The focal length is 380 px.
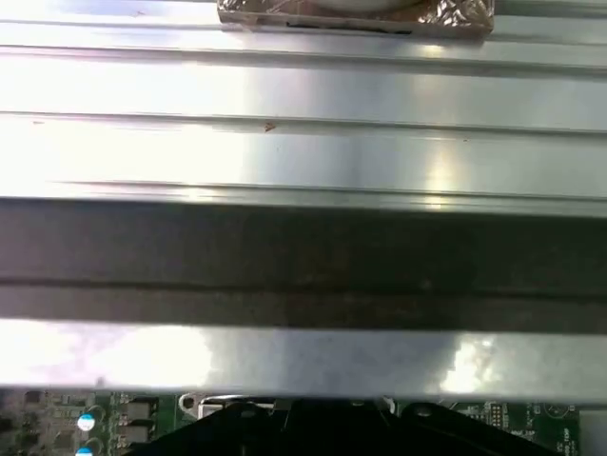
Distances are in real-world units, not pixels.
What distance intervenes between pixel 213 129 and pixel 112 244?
8.5 centimetres

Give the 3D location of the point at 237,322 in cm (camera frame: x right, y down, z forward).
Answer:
(-3.2, 4.6, 18.5)

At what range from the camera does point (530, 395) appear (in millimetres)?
184

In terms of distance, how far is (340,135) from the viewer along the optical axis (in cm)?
22.3

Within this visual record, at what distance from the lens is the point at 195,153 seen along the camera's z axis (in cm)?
22.0

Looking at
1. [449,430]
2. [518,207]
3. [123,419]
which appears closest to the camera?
[449,430]

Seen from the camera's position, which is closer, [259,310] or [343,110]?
[259,310]

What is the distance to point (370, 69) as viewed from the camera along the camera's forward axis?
0.730 feet

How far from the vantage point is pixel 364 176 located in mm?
220

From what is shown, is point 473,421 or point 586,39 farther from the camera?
point 586,39

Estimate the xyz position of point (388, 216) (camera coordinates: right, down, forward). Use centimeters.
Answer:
(4.5, -0.6, 20.0)

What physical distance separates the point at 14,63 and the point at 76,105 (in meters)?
0.044

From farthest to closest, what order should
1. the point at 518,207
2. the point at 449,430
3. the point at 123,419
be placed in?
the point at 518,207 > the point at 123,419 > the point at 449,430

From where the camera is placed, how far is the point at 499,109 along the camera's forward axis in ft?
0.723

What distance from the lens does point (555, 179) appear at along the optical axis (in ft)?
0.717

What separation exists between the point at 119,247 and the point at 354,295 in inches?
4.85

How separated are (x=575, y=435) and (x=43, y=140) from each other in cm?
32.4

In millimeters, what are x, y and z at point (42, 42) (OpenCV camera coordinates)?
(-153, -109, 219)

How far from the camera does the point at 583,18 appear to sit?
228 millimetres

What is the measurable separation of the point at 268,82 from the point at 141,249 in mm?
118

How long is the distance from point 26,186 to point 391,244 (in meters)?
0.208

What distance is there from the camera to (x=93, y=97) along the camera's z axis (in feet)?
0.713

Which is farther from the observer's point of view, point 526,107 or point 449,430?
point 526,107
